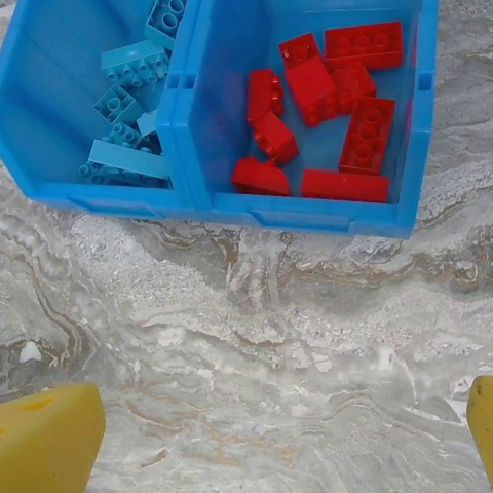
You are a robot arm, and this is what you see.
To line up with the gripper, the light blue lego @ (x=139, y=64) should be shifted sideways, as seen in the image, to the right.
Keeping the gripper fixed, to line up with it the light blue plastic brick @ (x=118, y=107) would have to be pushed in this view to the right.
